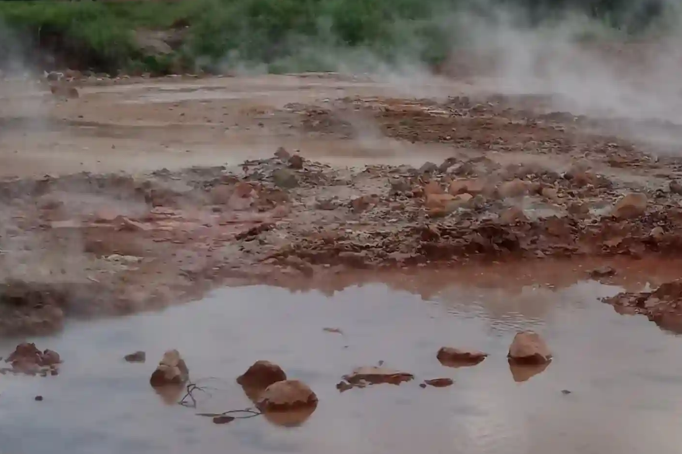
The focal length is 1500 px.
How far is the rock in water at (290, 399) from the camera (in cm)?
683.2
